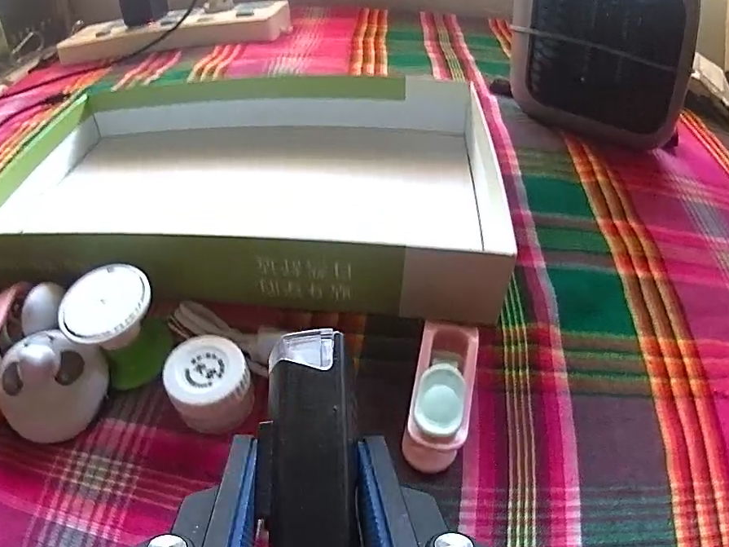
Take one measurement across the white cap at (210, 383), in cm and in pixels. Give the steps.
True span: about 2.5 cm
Endpoints: (172, 400), (247, 368)
Span in pixels = sqrt((247 - 172)^2 + (400 - 368)^2) = 82 px
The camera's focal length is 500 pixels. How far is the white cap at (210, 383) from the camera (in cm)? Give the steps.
Distance from the camera = focal length * true span / span in pixels = 500 * 2.5 / 82 = 15.2 cm
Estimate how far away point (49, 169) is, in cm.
26.0
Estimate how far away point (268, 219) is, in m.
0.23
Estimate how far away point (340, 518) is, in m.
0.10
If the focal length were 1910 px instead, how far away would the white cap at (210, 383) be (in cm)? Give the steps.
Distance from the camera = focal length * true span / span in pixels = 1910 * 2.5 / 82 = 58.2 cm
